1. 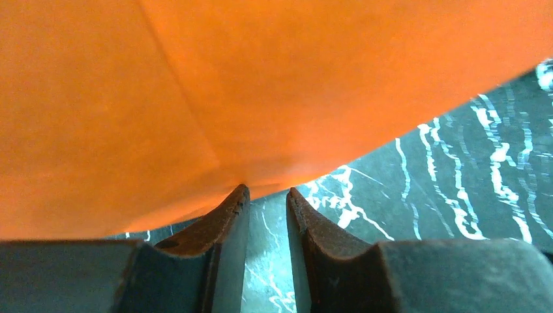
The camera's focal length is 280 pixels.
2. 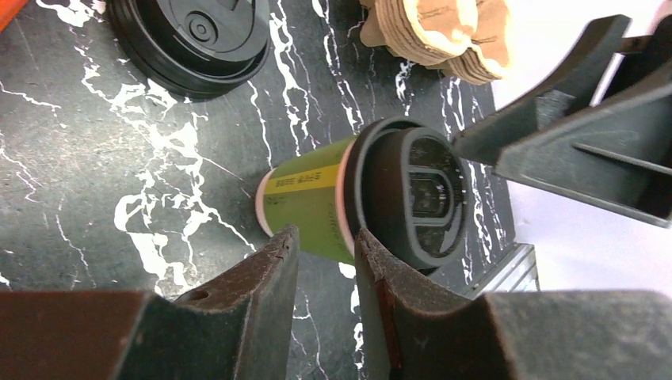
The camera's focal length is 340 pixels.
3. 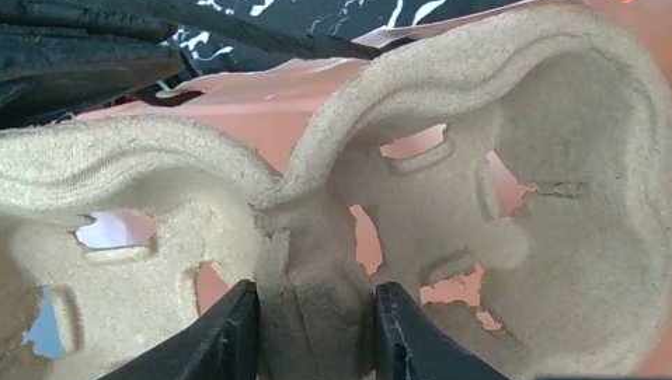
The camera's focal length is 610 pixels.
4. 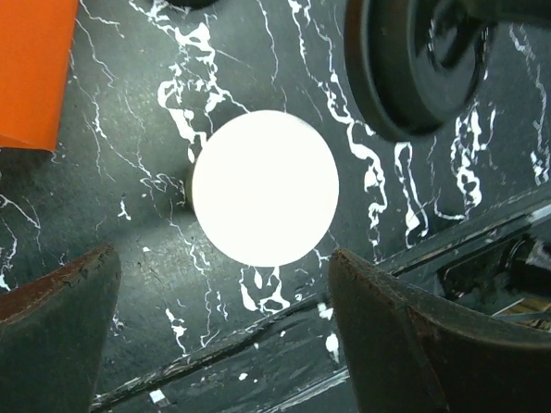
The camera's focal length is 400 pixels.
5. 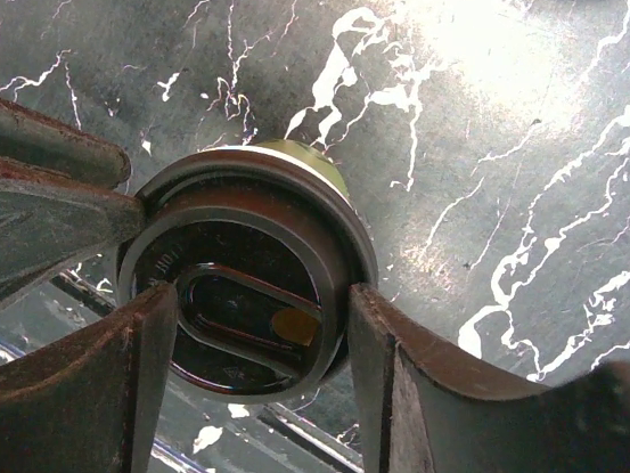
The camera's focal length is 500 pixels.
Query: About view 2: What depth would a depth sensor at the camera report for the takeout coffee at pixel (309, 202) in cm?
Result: 18.6
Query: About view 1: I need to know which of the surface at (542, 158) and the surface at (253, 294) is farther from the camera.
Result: surface at (542, 158)
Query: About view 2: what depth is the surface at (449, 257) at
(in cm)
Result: 17.5
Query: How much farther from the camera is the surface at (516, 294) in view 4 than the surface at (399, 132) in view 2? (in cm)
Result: 27.7
